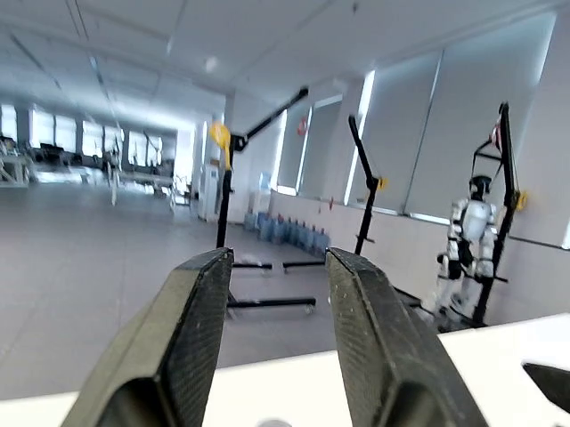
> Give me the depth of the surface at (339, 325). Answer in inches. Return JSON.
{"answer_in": 3.1}
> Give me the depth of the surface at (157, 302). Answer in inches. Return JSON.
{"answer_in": 2.5}
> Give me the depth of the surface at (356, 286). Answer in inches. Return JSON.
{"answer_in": 2.7}
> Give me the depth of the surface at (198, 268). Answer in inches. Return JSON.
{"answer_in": 2.9}
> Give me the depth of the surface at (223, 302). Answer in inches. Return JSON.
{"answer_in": 3.3}
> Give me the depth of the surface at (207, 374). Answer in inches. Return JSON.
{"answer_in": 2.8}
